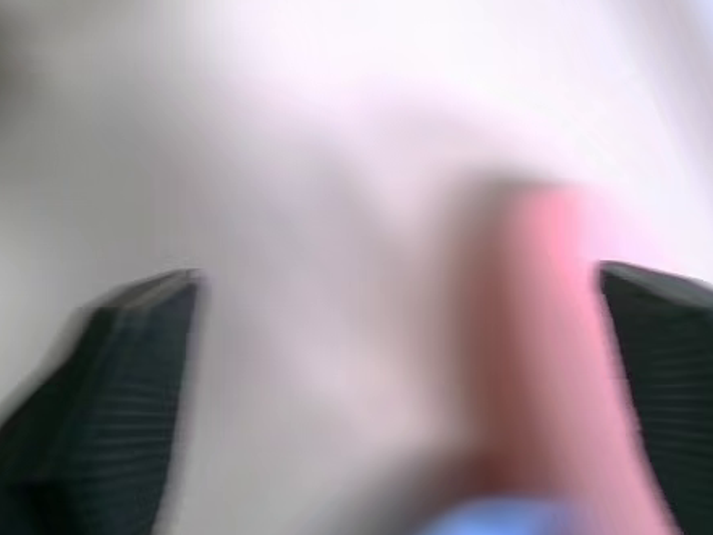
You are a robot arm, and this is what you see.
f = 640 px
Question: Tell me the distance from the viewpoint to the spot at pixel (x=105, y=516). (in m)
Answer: It's about 0.064 m away.

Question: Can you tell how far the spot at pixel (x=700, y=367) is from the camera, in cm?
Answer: I'd say 7.4 cm.

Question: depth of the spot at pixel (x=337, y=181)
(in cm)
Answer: It's roughly 19.0 cm from the lens.

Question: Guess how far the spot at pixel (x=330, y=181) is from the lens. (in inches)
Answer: It's about 7.4 in away.

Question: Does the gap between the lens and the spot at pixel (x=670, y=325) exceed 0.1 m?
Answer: No

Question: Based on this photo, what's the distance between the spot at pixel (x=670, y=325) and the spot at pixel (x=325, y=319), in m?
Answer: That's roughly 0.105 m.

